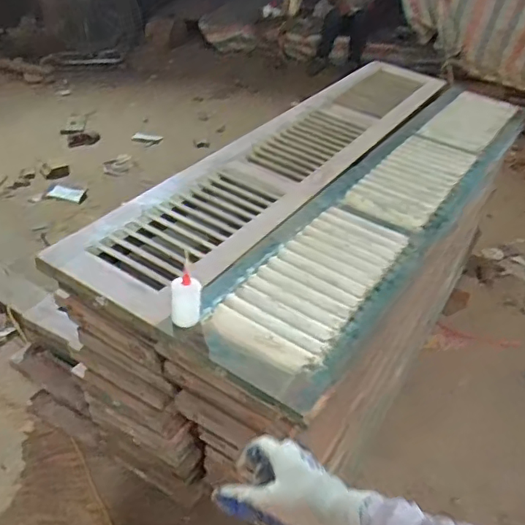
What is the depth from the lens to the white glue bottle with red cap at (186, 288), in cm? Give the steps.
Edge pixels: (186, 250), (186, 328)
Actual size parallel to the image plane: about 14.6 cm
Size in the image = 328 - 250 = 78 px
Focal length: about 550 px
Distance = focal length * actual size / size in the image = 550 * 14.6 / 78 = 102.9 cm
